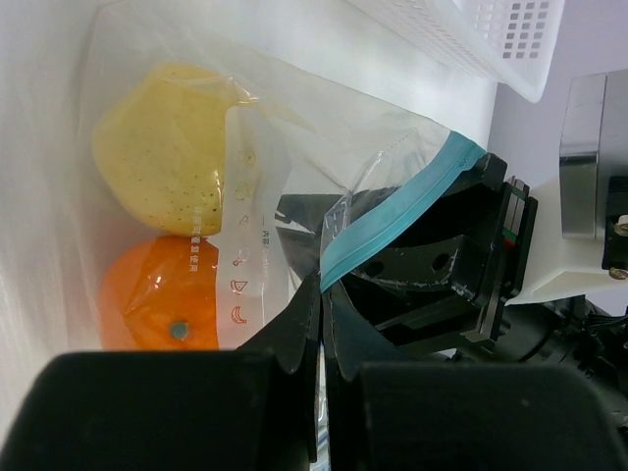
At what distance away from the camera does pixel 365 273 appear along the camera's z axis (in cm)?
16.4

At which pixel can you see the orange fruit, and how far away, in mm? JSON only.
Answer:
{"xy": [157, 298], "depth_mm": 183}

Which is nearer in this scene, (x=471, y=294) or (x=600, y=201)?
(x=600, y=201)

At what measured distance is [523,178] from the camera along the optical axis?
664 mm

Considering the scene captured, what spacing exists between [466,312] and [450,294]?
1.1 centimetres

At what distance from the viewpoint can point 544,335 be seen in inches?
6.60

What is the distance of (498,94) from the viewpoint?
2.168 ft

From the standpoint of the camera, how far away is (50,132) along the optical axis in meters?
0.17

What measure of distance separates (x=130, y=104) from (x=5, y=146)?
0.05m

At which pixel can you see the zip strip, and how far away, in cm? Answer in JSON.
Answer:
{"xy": [393, 221], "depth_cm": 13.7}

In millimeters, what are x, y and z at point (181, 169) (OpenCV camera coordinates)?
(-66, -32, 182)

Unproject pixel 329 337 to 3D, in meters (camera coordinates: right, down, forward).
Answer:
(0.002, 0.023, 0.087)

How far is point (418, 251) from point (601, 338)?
0.10 metres

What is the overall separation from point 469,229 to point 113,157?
0.16 metres

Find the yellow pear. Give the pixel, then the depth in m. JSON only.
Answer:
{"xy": [163, 157], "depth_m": 0.178}

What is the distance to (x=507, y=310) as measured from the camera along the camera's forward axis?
163 mm

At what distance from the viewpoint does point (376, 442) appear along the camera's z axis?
3.0 centimetres

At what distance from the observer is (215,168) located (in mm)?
188

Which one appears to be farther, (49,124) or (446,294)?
(49,124)

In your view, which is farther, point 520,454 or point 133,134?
point 133,134
